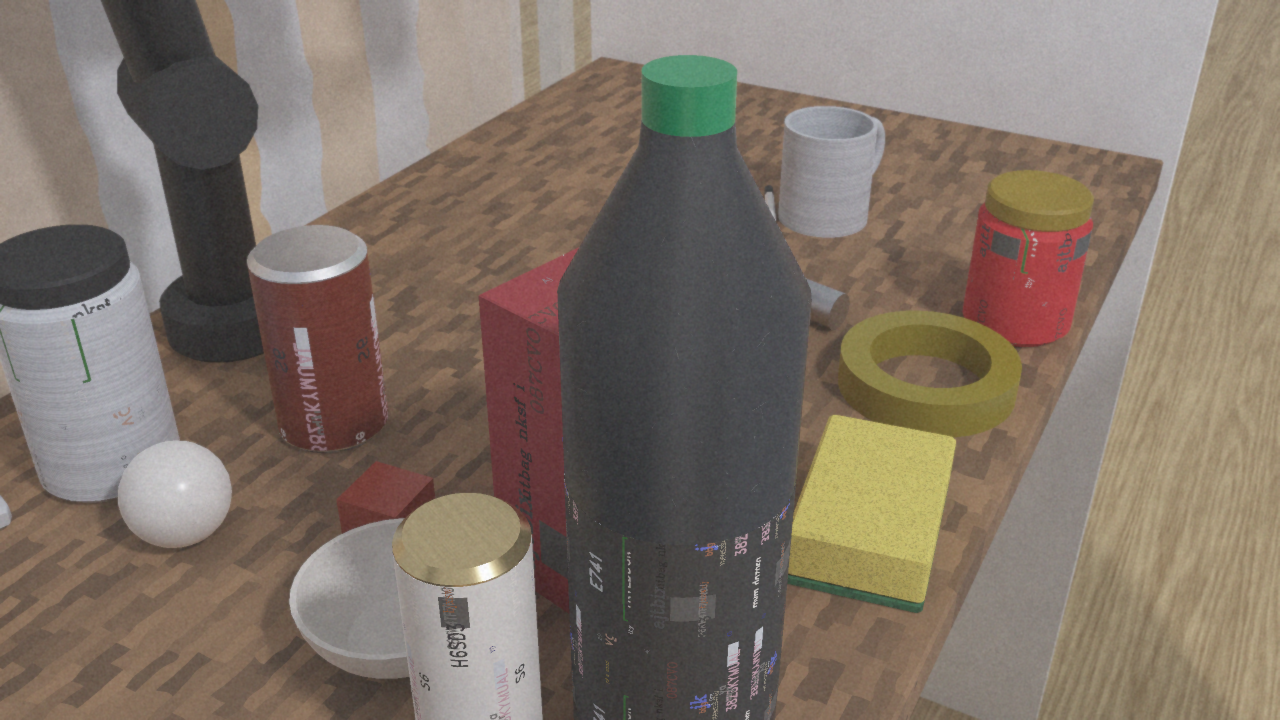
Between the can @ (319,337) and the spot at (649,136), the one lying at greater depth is the can @ (319,337).
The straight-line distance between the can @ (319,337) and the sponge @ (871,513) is 31.6 centimeters.
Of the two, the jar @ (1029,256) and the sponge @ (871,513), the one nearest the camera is the sponge.
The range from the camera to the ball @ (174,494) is 63.2 centimeters.
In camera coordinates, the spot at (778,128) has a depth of 117.1 centimeters.
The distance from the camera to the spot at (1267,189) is 286.5 centimeters.
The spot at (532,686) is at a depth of 50.3 centimeters.
